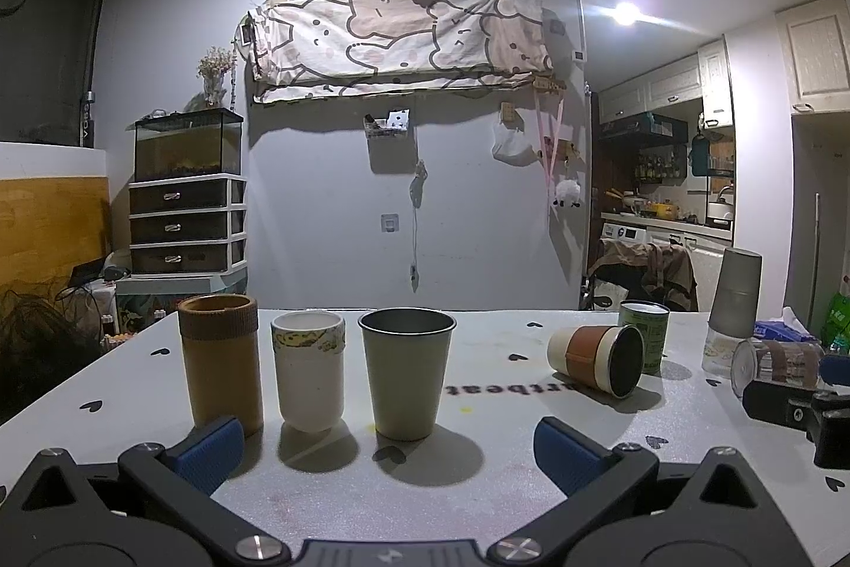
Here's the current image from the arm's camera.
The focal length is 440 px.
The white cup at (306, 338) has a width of 2 inches.
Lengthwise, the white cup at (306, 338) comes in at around 4 inches.
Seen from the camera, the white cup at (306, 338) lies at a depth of 14 inches.
